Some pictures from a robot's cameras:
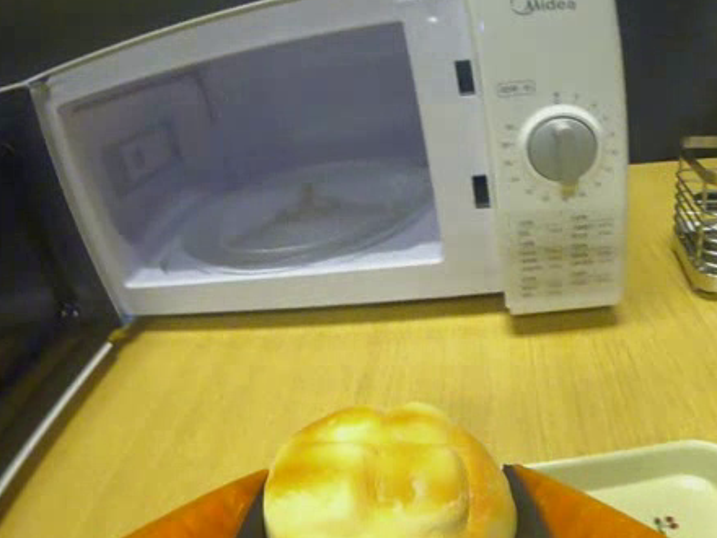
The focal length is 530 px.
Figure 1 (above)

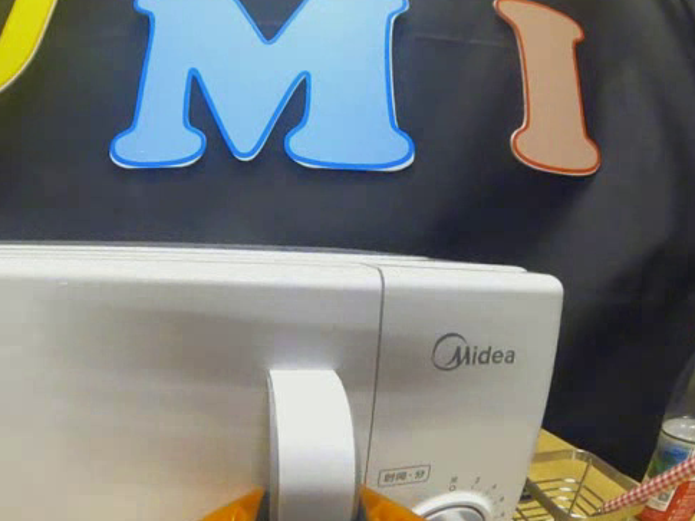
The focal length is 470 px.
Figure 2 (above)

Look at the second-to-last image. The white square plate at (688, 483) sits 0.181 m from the camera.
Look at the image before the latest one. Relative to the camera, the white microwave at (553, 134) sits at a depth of 0.254 m.
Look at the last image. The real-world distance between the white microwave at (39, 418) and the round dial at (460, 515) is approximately 0.140 m.
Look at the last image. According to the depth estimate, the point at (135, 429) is 0.112 m from the camera.
